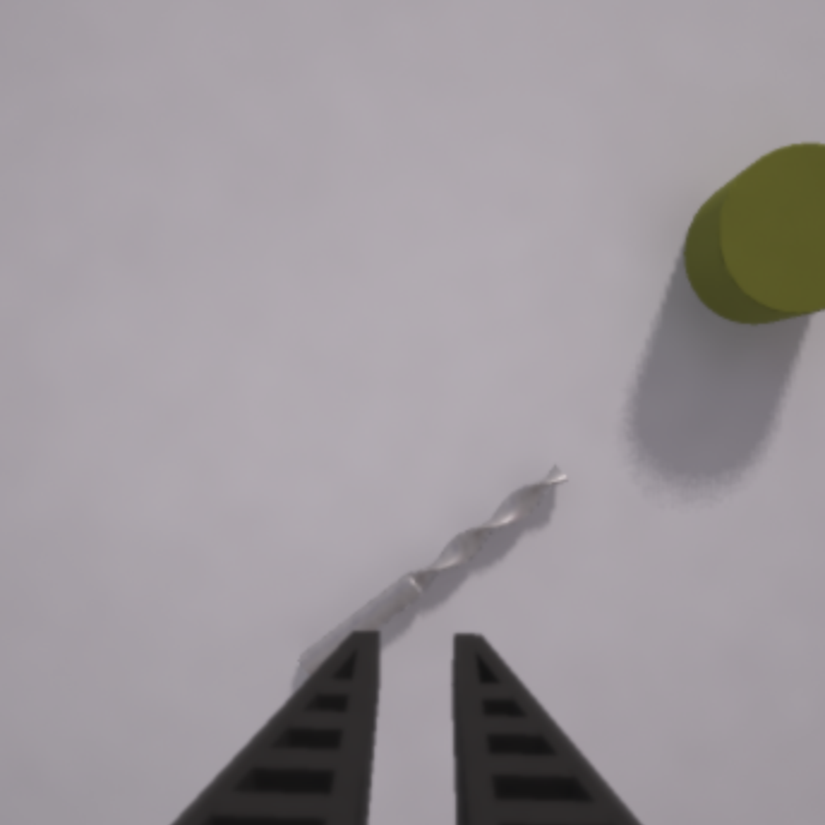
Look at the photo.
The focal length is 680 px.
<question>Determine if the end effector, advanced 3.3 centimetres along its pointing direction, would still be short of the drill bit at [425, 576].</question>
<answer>Yes.</answer>
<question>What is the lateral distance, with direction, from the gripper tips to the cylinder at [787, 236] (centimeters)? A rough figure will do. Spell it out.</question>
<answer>Right eight centimetres.</answer>
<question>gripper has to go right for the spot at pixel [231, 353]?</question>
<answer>No.</answer>
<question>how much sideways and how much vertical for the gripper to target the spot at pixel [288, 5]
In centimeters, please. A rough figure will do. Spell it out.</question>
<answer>Left three centimetres, up eleven centimetres.</answer>
